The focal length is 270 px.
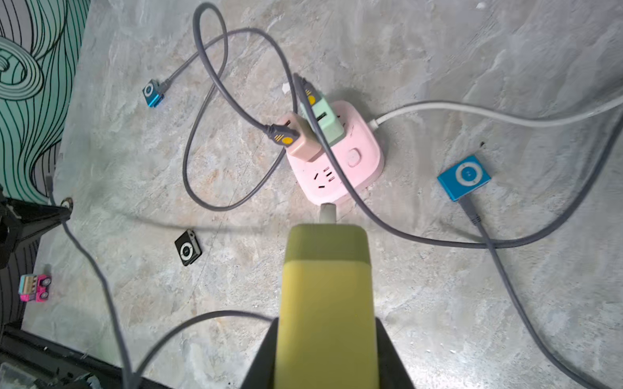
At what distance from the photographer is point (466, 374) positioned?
245 millimetres

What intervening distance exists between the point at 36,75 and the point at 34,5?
13.2 centimetres

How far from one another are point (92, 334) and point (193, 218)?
0.811ft

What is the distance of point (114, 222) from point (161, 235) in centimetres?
11.2

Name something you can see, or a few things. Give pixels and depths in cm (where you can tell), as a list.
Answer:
- yellow adapter (327, 275): 7.5 cm
- pink power cube (347, 165)
- pink toy car (35, 288): 50.9 cm

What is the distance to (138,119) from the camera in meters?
0.47

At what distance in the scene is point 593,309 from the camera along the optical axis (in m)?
0.21

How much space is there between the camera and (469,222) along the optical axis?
0.846 ft

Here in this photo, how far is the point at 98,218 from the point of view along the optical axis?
0.48 metres

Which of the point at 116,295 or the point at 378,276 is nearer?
the point at 378,276

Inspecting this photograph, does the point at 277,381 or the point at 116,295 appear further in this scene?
the point at 116,295

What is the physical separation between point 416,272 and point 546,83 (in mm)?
214

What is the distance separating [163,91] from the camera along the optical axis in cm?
45.9

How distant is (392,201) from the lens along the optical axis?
0.946 feet

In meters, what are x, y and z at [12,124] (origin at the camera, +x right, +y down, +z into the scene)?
(-0.594, -0.131, 0.553)

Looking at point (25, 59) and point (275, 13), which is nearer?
point (275, 13)

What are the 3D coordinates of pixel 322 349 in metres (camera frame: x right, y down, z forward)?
(0.003, 0.035, 0.067)

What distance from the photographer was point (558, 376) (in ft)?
0.72
